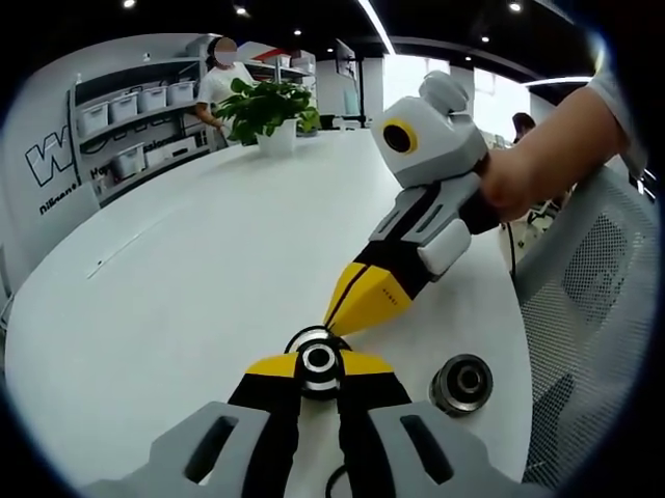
[request] What's the camera's distance to the surface at column 407, row 78, in mm?
[reply] The depth of the surface at column 407, row 78 is 3695 mm.
[request] Please compare the surface at column 272, row 238 and the wheel @ column 319, row 357 and say which is nearer to the camera.
[reply] Looking at the surface at column 272, row 238 and the wheel @ column 319, row 357, the camera sits closer to the wheel @ column 319, row 357.
[request] What's the depth of the surface at column 284, row 174 in this frame, in mm?
[reply] The surface at column 284, row 174 sits 491 mm from the camera.
